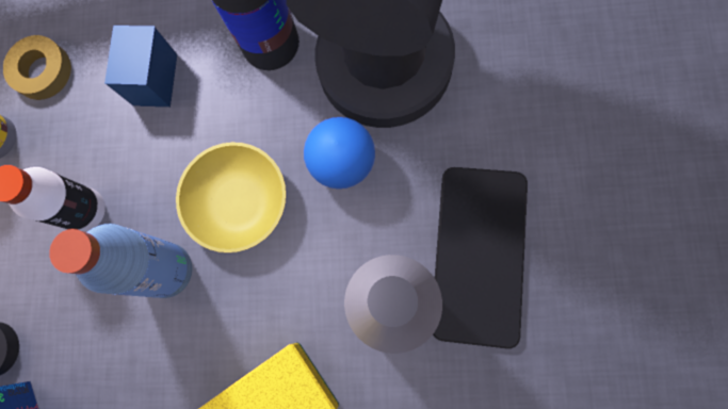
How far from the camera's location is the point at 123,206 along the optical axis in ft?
1.87

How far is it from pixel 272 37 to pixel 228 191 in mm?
151

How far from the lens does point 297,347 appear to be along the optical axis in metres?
0.51

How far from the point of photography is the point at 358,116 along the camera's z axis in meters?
0.55

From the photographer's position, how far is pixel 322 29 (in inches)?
16.26

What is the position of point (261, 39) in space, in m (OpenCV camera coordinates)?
(-0.093, -0.149, 0.523)

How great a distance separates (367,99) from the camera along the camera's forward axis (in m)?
0.54

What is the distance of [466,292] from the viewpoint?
20.83 inches

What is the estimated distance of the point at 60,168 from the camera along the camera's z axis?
58.0 centimetres

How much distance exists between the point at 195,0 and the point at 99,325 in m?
0.34

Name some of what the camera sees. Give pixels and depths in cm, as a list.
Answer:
- block [141, 66]: 53.1 cm

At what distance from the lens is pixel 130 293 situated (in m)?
0.46

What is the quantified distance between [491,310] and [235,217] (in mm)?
251

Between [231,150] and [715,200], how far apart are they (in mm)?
440

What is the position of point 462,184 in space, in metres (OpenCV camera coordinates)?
(0.090, -0.018, 0.547)
